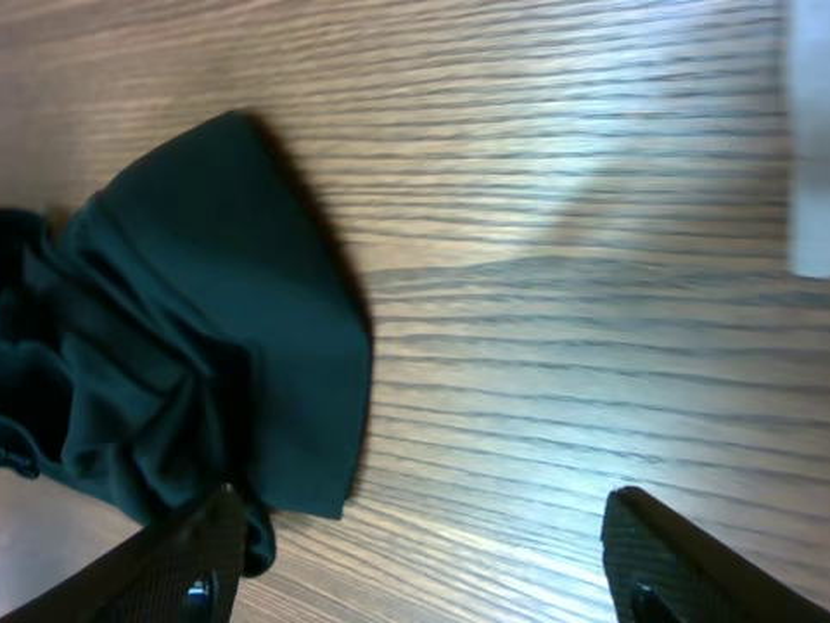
Please say distance from gripper finger tip until the dark fabric at (128, 360). Reply in plain English.
Answer:
I estimate 17.0 centimetres.
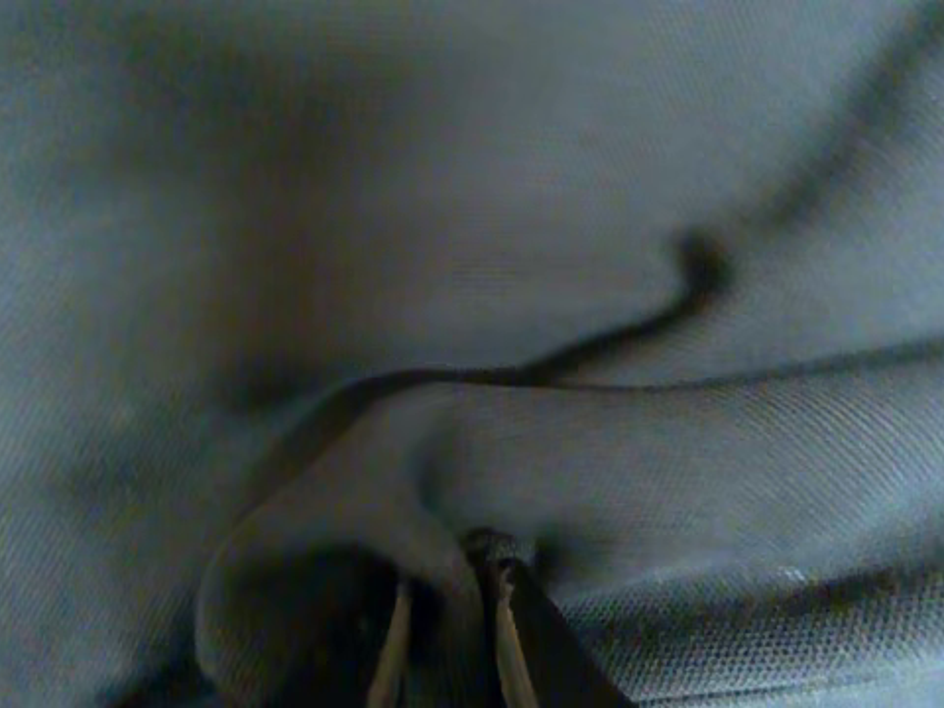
Please say distance from gripper finger tip until the dark fabric at (197, 213). Reply in plain English.
Answer:
I estimate 7.5 centimetres.
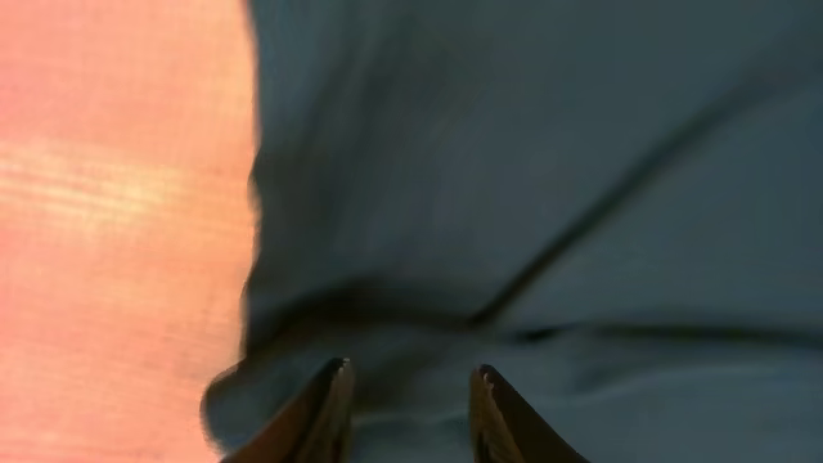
Please say distance from gripper finger tip until the dark fabric at (579, 139). Reply in plain English.
Answer:
I estimate 14.2 centimetres.
